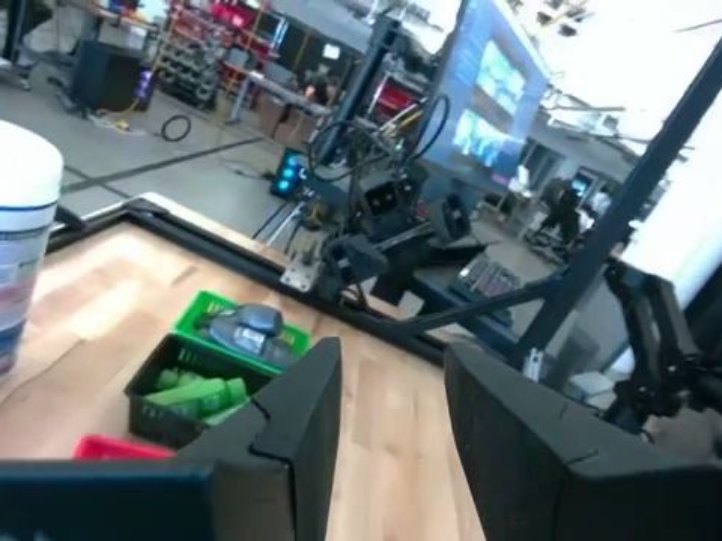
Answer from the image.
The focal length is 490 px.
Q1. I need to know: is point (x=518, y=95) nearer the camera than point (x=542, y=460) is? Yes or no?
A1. no

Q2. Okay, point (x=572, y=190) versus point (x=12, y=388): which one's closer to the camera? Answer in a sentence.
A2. Point (x=12, y=388) is the nearer one.

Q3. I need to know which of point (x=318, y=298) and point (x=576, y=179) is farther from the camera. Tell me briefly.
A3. Farther: point (x=576, y=179)

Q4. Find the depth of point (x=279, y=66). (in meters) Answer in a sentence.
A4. That's 3.898m.

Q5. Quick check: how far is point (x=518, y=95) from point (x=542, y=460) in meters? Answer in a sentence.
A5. They're about 1.182m apart.

